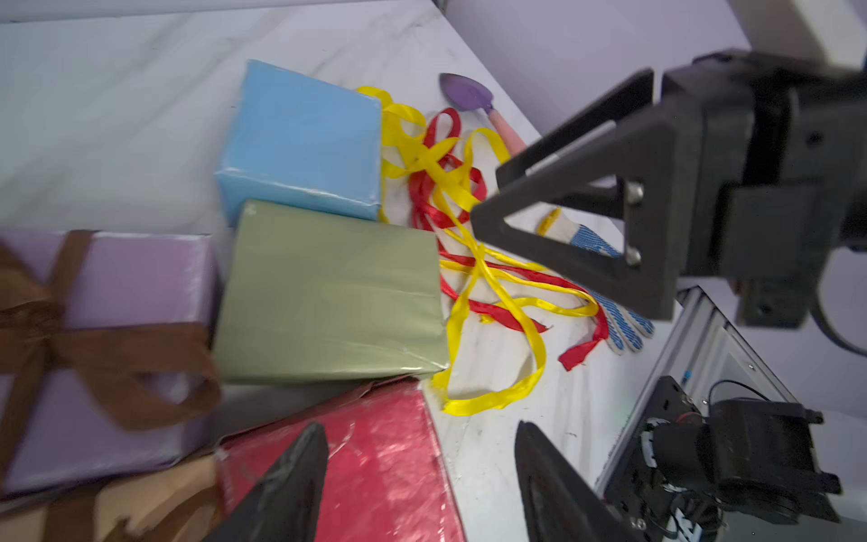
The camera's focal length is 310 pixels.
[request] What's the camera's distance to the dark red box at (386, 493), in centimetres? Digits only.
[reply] 19.7
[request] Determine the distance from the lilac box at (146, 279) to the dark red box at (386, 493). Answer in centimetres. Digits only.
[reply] 20.0
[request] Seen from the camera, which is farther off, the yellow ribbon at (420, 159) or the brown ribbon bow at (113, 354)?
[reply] yellow ribbon
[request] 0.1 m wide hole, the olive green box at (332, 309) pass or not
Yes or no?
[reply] No
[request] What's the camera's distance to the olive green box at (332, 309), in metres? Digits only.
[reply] 0.240
